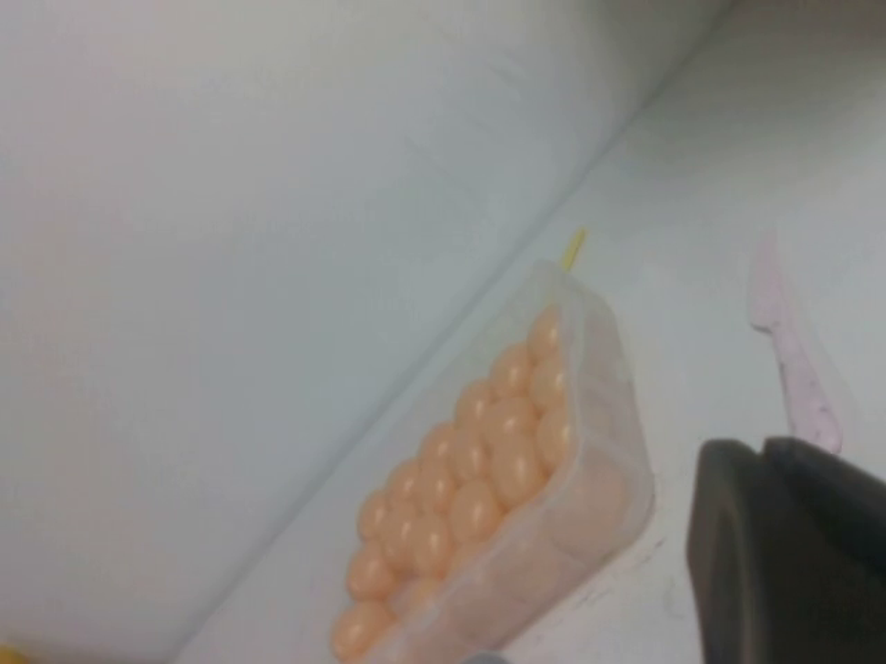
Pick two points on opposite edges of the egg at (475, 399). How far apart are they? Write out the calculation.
True span ≈ 4.0 cm
Opposite edges: (459, 427), (487, 380)
Span in the image = sqrt((487 - 459)^2 + (427 - 380)^2) = 55 px
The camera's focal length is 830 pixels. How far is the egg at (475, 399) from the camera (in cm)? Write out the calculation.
Distance from the camera = focal length * true span / span in the image = 830 * 4.0 / 55 = 60.4 cm
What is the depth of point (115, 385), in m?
0.866
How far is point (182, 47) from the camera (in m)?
0.691
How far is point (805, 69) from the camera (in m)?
0.545
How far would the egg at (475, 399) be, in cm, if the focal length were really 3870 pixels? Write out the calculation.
Distance from the camera = focal length * true span / span in the image = 3870 * 4.0 / 55 = 281.5 cm
